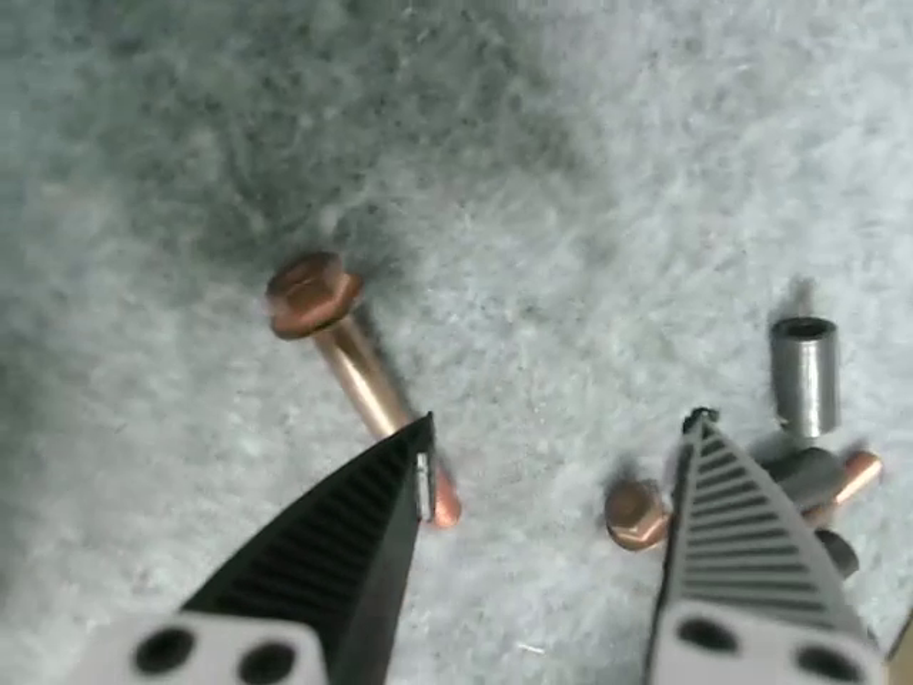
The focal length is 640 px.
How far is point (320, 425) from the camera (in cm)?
14.4
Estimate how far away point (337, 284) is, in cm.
12.2
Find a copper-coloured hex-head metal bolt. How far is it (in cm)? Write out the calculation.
Pixel: (635, 510)
Edge pixels: (636, 480), (636, 550)
Apparent span = 550 − 480 = 70 px
Real span ≈ 1.9 cm
Depth = focal length × real span ÷ apparent span = 640 × 1.9 ÷ 70 = 17.4 cm
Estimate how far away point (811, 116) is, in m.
0.189
